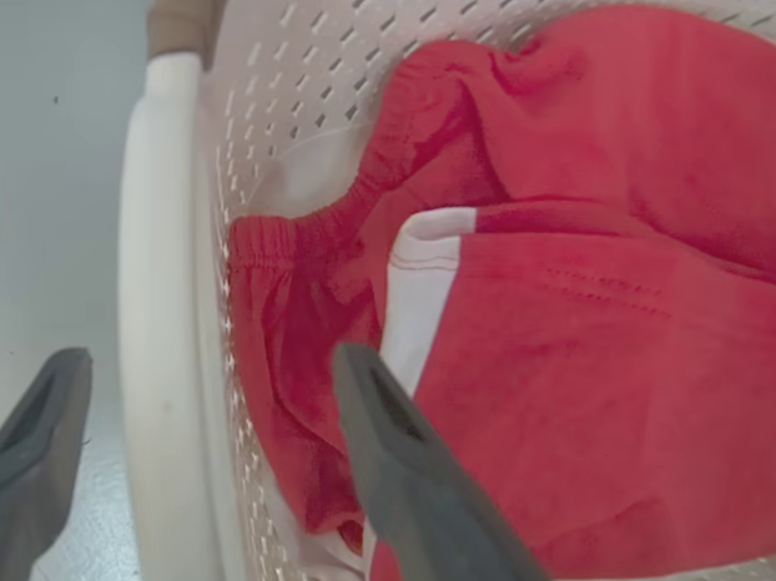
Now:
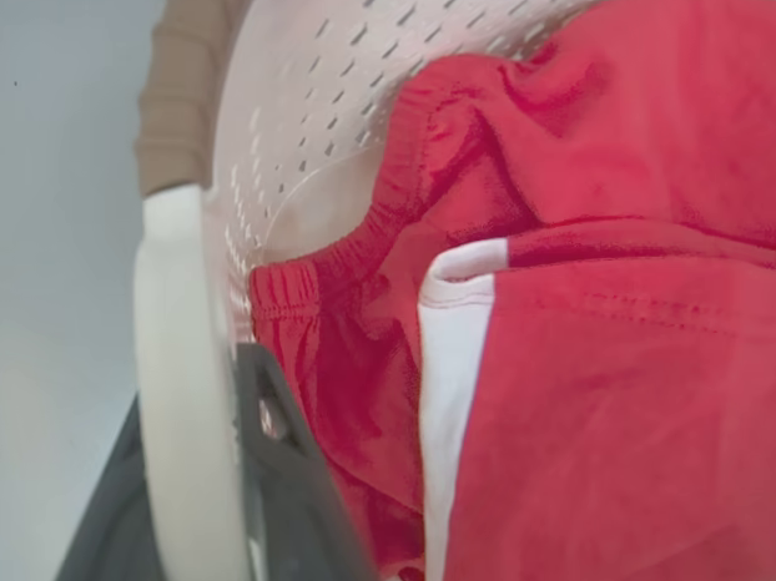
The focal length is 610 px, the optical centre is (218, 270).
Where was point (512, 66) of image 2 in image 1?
[500, 54]
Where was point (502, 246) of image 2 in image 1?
[471, 214]
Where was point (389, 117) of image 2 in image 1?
[381, 94]
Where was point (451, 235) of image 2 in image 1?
[426, 202]
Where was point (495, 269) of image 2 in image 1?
[463, 233]
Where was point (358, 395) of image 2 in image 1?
[321, 350]
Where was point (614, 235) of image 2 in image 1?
[573, 215]
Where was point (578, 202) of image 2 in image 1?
[544, 181]
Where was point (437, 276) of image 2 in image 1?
[409, 232]
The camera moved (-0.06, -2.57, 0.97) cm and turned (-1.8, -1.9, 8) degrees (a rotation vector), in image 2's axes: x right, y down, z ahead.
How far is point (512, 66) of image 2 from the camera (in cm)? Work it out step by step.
Match in image 1: (500, 54)
Lens distortion: small
Corrected for the turn = (500, 54) rotated by (1.8, 1.9, -8) degrees = (493, -11)
Disparity in y = -11 - 66 = -77 px
Pixels from centre = -11 - 270 = -281 px
Depth = (focal length * move down - pixels from centre * move ahead) / disparity = (610 * (-2.57) - (-281) * 0.97) / (-77) = (-1567.7 - (-272.57)) / (-77) = -1295.13 / (-77) = 16.8 cm
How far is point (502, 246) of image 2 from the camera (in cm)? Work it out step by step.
Match in image 1: (471, 214)
Lens distortion: small
Corrected for the turn = (471, 214) rotated by (1.8, 1.9, -8) degrees = (484, 157)
Disparity in y = 157 - 246 = -89 px
Pixels from centre = 157 - 270 = -113 px
Depth = (focal length * move down - pixels from centre * move ahead) / disparity = (610 * (-2.57) - (-113) * 0.97) / (-89) = (-1567.7 - (-109.61)) / (-89) = -1458.09 / (-89) = 16.4 cm
